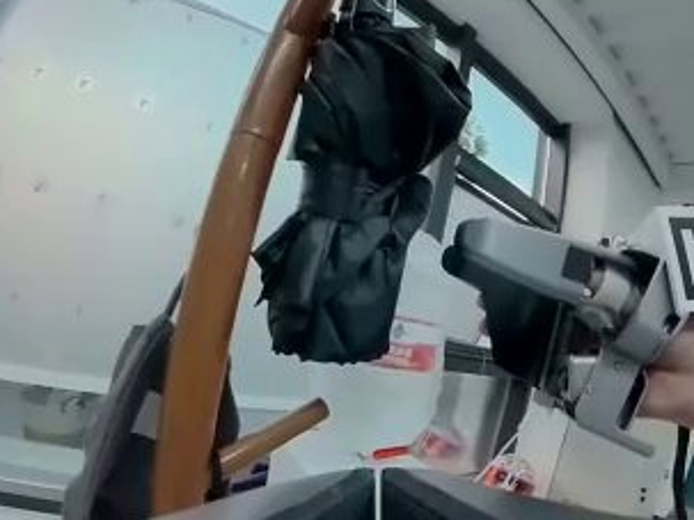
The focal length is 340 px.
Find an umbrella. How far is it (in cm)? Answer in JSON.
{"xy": [353, 200], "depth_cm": 18.3}
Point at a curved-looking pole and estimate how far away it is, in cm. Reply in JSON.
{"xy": [225, 292], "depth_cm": 17.3}
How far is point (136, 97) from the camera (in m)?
0.793
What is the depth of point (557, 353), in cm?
22.1
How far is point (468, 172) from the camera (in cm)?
147.0
